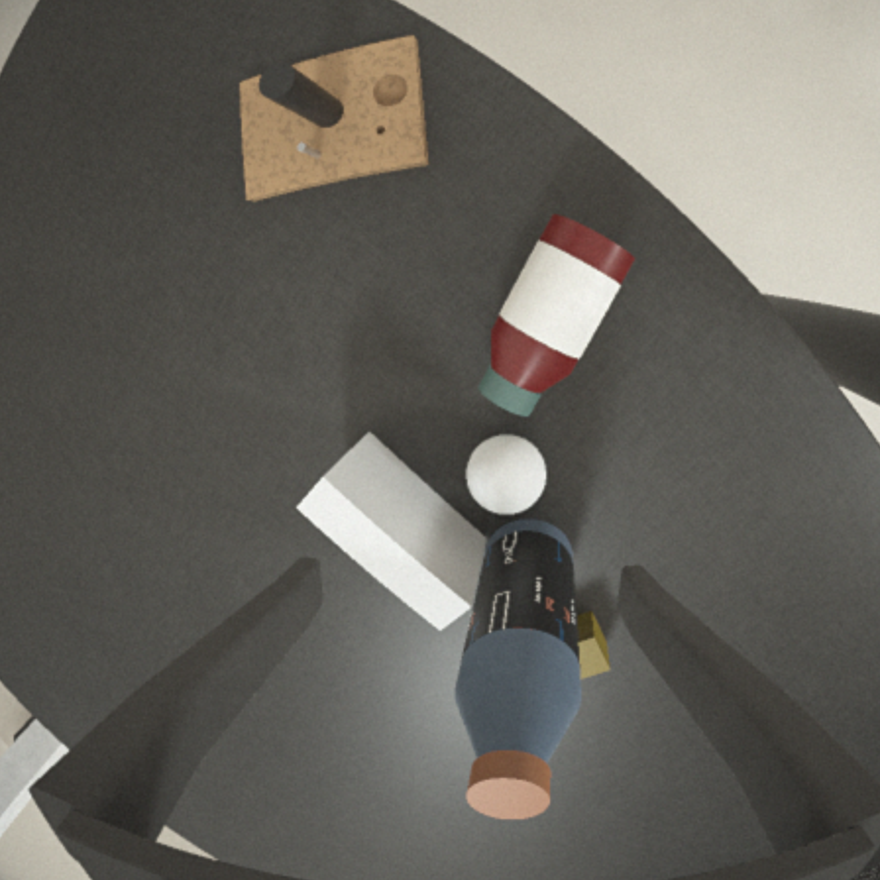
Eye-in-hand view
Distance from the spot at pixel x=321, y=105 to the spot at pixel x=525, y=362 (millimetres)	165 mm
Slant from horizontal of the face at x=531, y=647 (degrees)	89 deg
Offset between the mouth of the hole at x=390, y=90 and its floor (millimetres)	7 mm
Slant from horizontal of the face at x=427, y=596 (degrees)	0 deg
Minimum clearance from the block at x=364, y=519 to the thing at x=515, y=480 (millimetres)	25 mm
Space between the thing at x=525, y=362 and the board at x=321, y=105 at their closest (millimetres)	73 mm
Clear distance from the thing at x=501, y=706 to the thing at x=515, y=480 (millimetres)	17 mm
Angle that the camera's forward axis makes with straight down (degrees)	22 deg
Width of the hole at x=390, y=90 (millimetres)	19 mm
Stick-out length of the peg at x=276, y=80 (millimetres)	61 mm
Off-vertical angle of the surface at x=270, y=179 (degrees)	89 deg
